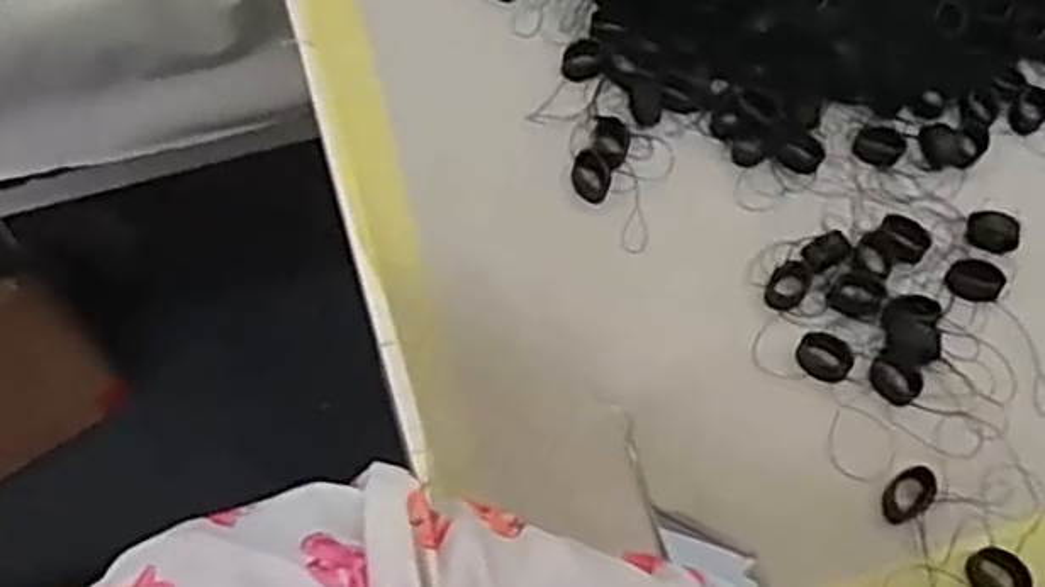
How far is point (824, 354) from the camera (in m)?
0.393
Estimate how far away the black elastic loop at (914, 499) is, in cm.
37.5
